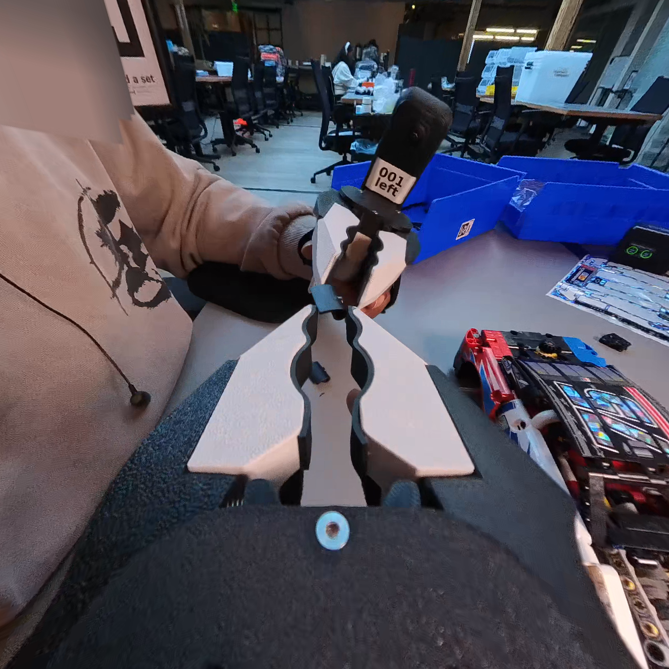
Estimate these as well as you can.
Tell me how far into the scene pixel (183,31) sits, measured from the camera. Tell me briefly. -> Roughly 490.1 centimetres from the viewpoint.
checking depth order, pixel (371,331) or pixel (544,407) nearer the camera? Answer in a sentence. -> Pixel (371,331) is closest.
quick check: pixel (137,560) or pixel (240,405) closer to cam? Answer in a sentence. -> Pixel (137,560) is closer to the camera.
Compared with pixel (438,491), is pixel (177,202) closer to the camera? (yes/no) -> no
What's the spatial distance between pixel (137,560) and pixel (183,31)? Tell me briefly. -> roughly 765.8 centimetres
